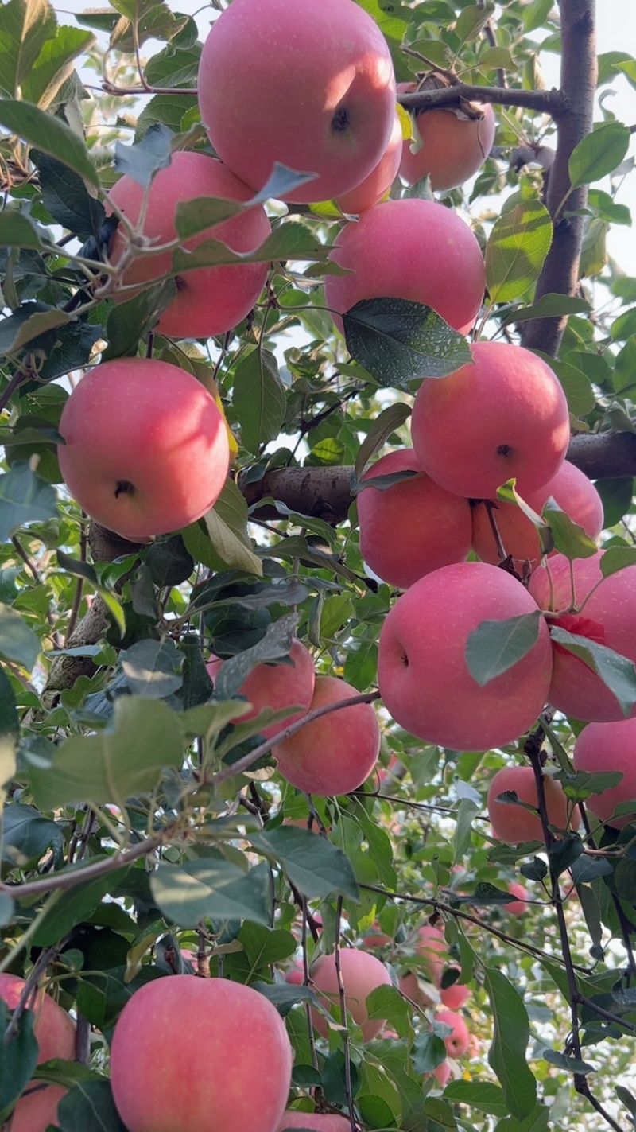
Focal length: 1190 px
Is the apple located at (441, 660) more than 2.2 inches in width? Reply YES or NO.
YES.
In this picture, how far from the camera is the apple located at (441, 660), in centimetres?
51.3 centimetres.
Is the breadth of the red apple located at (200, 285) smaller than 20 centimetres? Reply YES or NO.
YES.
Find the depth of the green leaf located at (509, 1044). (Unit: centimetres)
67.1 centimetres.
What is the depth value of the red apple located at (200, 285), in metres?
0.521 metres.
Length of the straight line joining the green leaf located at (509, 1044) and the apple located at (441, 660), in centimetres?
28.4 centimetres.
